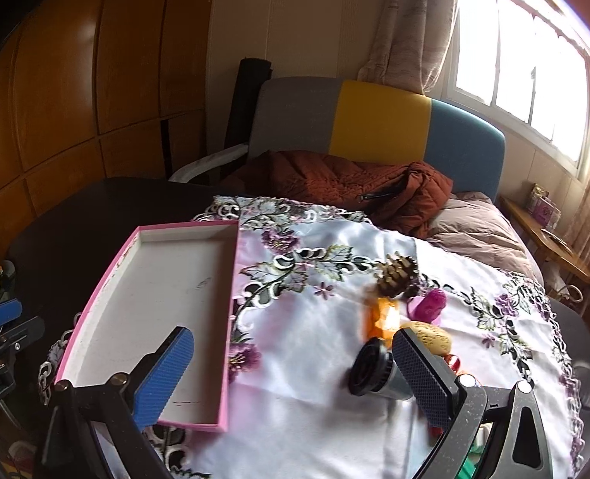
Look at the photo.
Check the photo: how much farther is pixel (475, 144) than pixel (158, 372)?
63.3 centimeters

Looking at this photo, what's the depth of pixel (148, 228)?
35.2 centimeters

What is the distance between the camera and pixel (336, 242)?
39.4 centimeters

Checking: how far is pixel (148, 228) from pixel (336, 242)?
32.3 centimeters

